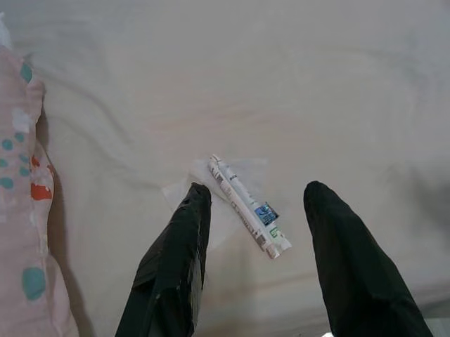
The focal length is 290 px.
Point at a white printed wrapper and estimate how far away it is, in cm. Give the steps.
Position in the image: (258, 217)
Edge pixels: (216, 155), (282, 250)
Size in pixels = √((282 − 216)² + (250 − 155)²) = 116 px
Actual size ≈ 14.9 cm
Depth = focal length × actual size ÷ size in pixels = 290 × 14.9 ÷ 116 = 37.2 cm
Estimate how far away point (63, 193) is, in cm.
40.0
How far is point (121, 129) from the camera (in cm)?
43.9
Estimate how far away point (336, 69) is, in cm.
43.8
